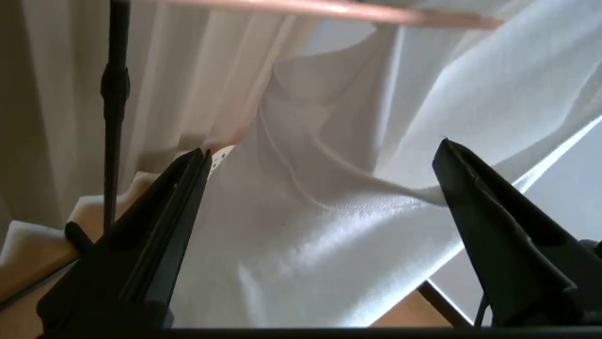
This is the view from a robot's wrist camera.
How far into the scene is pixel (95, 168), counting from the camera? The distance between the lens and pixel (95, 168) is 0.875 meters.
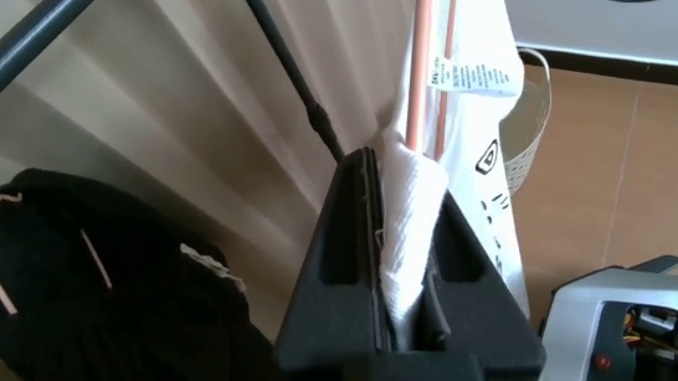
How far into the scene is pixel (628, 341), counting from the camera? The distance between the lens and pixel (628, 341) is 0.886 meters.
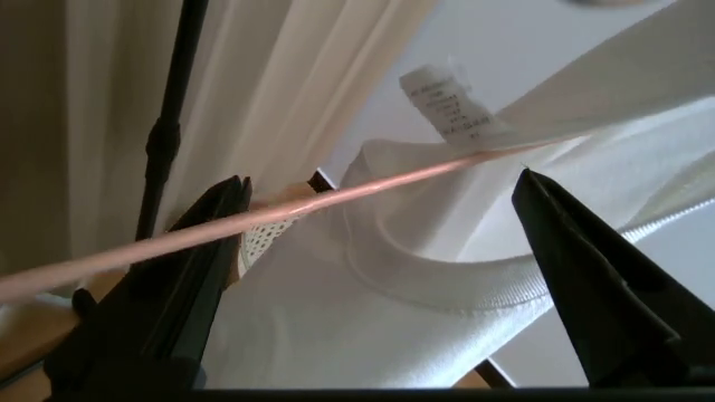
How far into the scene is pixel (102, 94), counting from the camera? The distance between the lens and pixel (102, 94) is 0.551 meters.
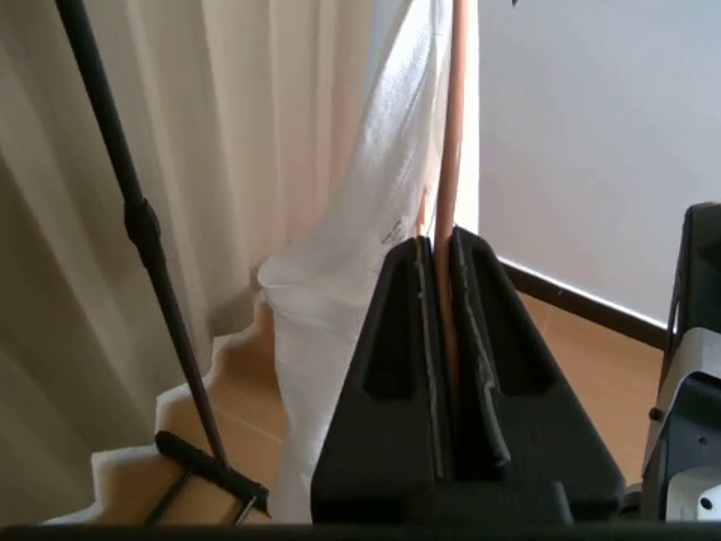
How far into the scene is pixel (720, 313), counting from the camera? The distance between the lens and pixel (720, 313) is 0.405 meters.
